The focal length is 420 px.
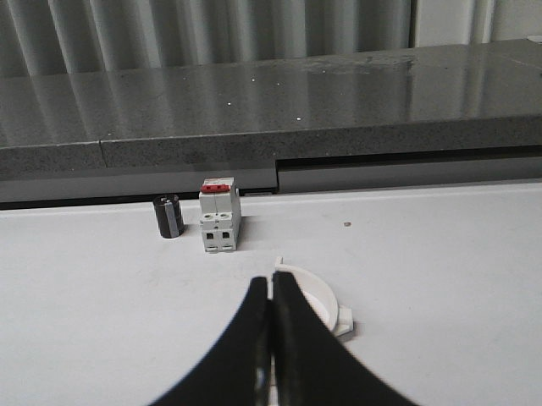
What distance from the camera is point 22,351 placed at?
356 millimetres

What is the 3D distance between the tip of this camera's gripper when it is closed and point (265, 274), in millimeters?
312

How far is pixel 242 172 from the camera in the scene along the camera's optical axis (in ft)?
1.903

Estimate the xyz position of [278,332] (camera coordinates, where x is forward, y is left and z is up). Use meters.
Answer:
(0.089, -0.002, -0.030)

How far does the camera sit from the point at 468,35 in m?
1.002

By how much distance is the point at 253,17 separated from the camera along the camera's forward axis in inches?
40.57

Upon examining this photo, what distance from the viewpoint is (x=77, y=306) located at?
0.403 meters

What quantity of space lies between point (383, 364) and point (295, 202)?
0.273 metres

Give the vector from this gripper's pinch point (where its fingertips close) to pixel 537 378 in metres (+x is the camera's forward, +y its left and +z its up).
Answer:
(0.177, -0.185, -0.098)

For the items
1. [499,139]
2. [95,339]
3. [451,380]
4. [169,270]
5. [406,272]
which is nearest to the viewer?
[451,380]

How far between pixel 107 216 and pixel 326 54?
0.738m

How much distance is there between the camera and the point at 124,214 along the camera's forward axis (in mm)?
566

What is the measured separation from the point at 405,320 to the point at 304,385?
12.45 inches

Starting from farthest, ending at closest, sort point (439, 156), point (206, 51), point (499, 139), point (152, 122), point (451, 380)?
point (206, 51)
point (152, 122)
point (439, 156)
point (499, 139)
point (451, 380)

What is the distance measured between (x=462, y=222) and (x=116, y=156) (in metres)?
0.444

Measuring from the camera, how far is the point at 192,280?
1.393 ft

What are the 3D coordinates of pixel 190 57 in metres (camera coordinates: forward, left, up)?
(1.105, 0.206, 0.360)

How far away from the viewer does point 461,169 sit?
56.4cm

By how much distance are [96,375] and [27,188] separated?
1.255 ft

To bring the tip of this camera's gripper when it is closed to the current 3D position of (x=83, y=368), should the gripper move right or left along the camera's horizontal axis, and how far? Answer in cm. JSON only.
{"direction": "left", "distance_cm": 15.0}

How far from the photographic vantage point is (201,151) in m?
0.555

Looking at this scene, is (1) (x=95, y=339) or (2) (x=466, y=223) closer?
(1) (x=95, y=339)

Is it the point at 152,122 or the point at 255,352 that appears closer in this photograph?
the point at 255,352

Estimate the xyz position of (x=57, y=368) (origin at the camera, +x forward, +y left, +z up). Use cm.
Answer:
(33.7, 16.9, -14.1)

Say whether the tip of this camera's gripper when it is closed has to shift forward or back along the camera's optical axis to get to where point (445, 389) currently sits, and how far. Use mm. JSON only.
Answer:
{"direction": "forward", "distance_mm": 175}

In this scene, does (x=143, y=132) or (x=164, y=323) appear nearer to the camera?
(x=164, y=323)

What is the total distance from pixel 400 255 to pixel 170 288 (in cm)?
23.8
